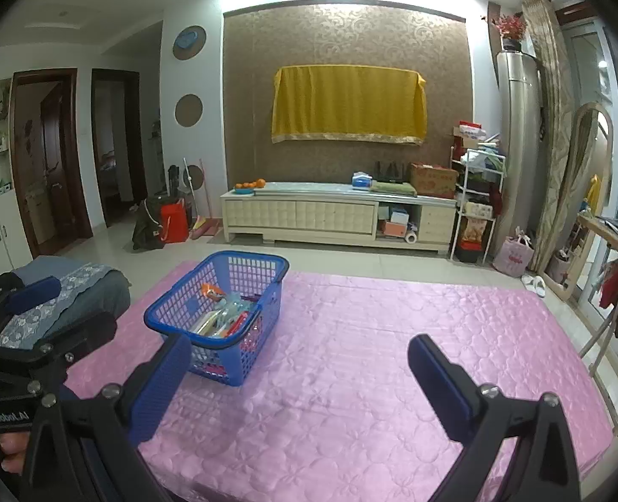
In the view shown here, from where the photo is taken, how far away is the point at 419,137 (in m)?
1.478

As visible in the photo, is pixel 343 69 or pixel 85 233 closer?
pixel 343 69

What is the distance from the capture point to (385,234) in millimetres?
1569

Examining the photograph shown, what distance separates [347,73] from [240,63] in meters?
0.778

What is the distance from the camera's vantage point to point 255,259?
1.513ft

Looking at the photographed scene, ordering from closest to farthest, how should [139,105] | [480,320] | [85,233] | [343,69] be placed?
1. [480,320]
2. [343,69]
3. [85,233]
4. [139,105]

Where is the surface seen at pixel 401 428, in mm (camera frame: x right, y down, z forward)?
(121, 225, 262)

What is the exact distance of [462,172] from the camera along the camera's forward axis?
4.452ft

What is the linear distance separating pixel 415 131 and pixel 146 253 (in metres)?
2.007

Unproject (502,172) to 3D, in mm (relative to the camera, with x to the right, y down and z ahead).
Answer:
(1181, -485, 1211)

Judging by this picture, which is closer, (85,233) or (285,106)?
(285,106)

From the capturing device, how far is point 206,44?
4.606 feet

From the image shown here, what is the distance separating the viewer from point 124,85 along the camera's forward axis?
208.4 cm

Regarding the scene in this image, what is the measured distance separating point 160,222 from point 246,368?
164.0cm

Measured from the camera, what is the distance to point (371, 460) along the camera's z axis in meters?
0.225

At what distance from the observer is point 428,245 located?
1.544 m

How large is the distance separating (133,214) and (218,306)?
276.7 centimetres

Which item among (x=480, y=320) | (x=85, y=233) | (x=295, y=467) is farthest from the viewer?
(x=85, y=233)

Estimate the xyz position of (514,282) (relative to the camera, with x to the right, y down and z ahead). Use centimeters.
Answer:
(129.1, 18.6, 124.9)

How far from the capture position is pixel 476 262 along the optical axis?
1462 mm

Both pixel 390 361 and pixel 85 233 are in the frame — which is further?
pixel 85 233

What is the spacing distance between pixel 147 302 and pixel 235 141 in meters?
1.584

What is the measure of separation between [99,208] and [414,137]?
2.868 metres
